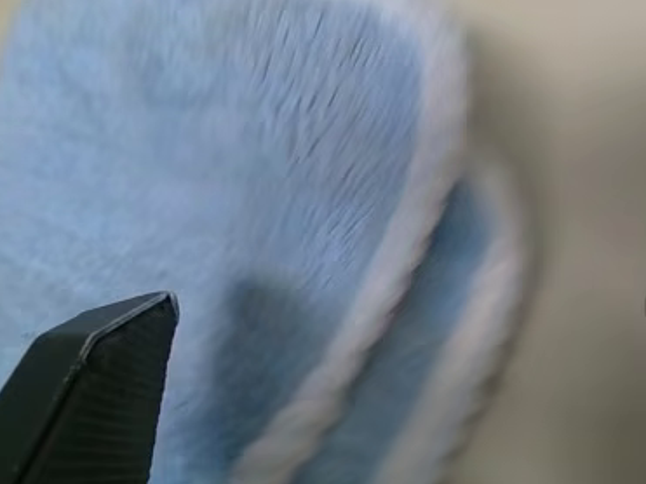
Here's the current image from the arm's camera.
[request] How far into the scene is the surface at <467, 279>, counting from the camera? Tell me briefly.
[reply] It's about 12.0 centimeters away.
[request] Can you tell if the surface at <511, 458> is closer to the camera than the surface at <180, 18>? Return a boolean.
[reply] True
[request] Any idea how far the surface at <298, 61> is from the surface at <251, 329>? Tell me briefly.
[reply] Best guess: 5.2 centimeters.
[request] Distance of the surface at <298, 61> from the lens? Tell me briefly.
[reply] Looks like 13.4 centimeters.
